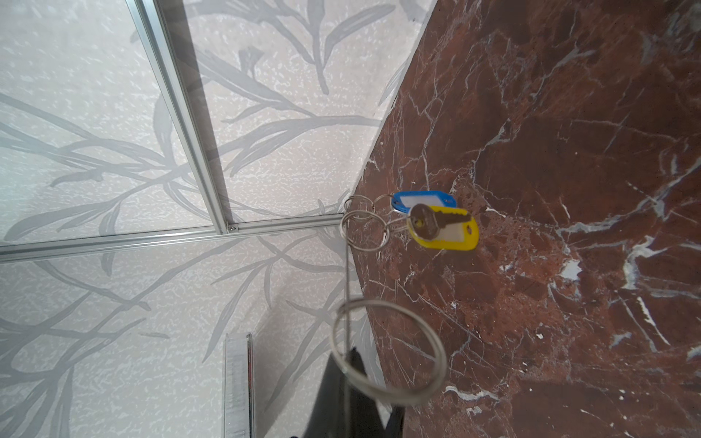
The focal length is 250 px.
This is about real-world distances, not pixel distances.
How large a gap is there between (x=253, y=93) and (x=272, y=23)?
0.384 ft

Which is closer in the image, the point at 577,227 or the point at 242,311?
the point at 577,227

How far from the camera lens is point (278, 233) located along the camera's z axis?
83.8 centimetres

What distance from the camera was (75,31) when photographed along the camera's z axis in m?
0.329

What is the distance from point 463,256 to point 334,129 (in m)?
0.378

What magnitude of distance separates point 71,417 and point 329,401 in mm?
830

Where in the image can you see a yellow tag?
[455, 236]

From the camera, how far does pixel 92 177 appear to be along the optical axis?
52.3 cm

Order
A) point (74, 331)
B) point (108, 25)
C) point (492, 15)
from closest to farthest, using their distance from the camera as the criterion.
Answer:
point (492, 15), point (108, 25), point (74, 331)

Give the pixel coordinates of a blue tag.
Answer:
[421,199]

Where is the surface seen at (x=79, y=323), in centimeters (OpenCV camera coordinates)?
(-65.4, 23.9, 61.5)

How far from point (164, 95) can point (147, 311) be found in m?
0.549

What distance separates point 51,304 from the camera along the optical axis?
0.619 m

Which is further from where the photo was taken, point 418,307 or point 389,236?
point 389,236

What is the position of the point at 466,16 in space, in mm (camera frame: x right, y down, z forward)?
(159, -242, 312)

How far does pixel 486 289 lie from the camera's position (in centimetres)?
32.1

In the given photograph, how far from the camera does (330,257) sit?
0.843 m

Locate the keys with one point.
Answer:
[436,223]

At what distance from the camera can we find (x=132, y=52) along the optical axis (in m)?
0.362

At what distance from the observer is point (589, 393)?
0.740 ft
